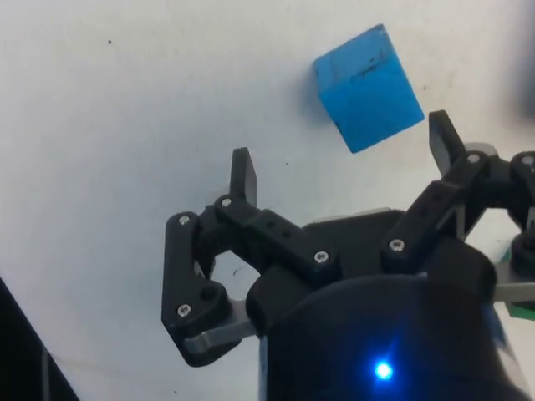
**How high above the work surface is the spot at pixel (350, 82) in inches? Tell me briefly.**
Its height is 1.9 inches.

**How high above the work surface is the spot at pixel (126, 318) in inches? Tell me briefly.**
Its height is 0.0 inches.

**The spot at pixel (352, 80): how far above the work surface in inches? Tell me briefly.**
It's 1.9 inches up.

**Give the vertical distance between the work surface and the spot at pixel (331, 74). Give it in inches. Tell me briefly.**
It's 1.3 inches up.

